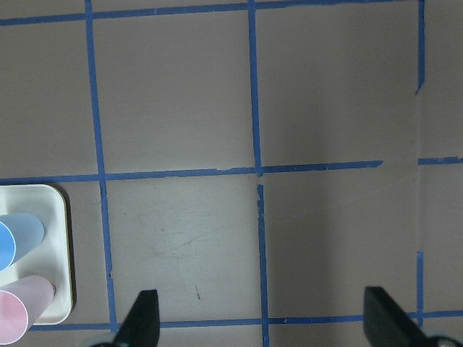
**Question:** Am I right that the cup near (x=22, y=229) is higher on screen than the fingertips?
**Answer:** yes

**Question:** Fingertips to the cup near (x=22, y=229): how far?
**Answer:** 17 inches

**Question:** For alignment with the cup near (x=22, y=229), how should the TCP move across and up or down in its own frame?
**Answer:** left by 12 inches, down by 2 inches

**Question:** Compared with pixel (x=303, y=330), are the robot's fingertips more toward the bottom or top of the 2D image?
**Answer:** top

